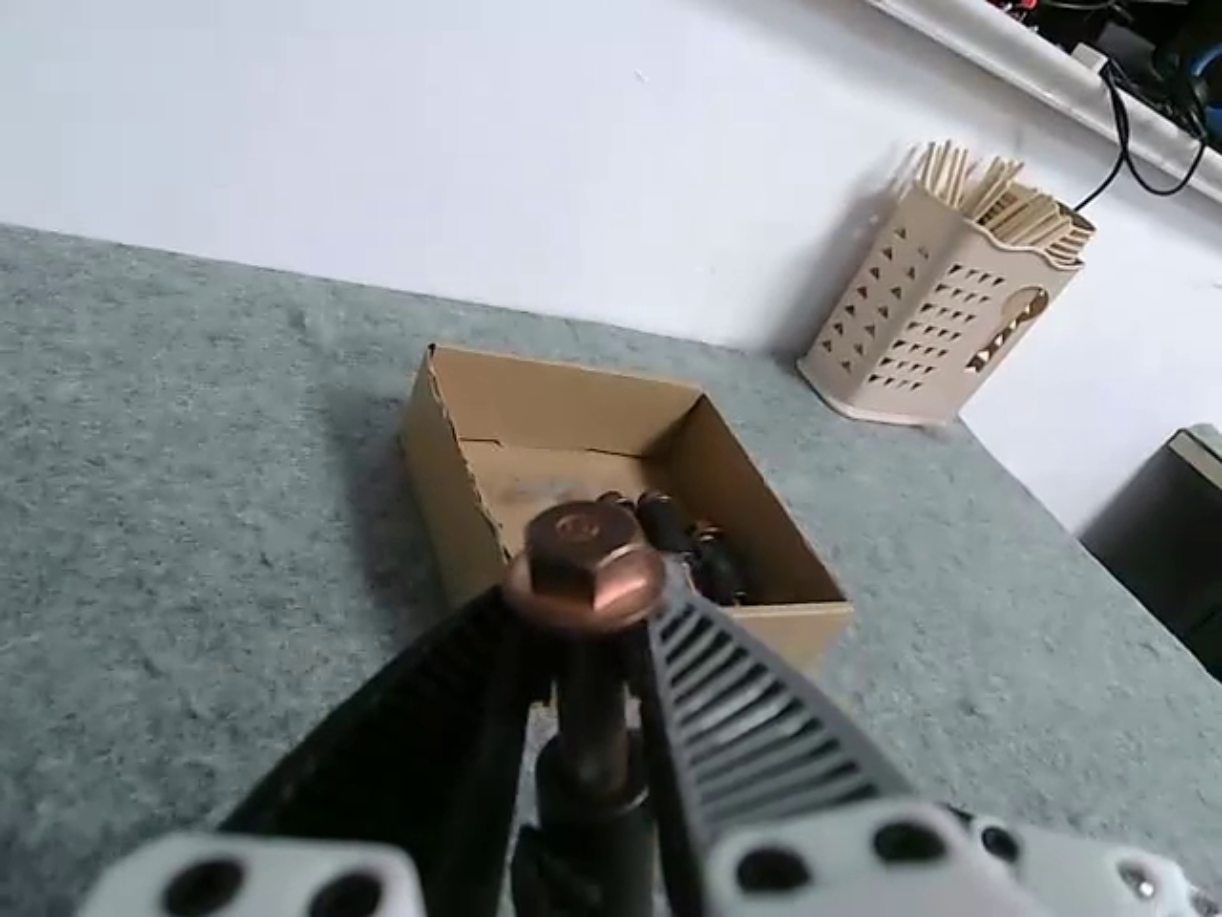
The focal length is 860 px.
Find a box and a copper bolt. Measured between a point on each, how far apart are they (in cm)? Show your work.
Box: pixel (506, 438), depth: about 42.1 cm
Copper bolt: pixel (587, 574), depth: about 11.3 cm
Difference in the image plane: about 5.4 cm
Depth difference = 42.1 - 11.3 = 30.8 cm
Distance = sqrt(difference in the image plane^2 + depth difference^2) = sqrt(5.4^2 + 30.8^2) = 31.3 cm
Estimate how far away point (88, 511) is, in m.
0.29
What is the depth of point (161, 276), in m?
0.41
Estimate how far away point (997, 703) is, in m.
0.44
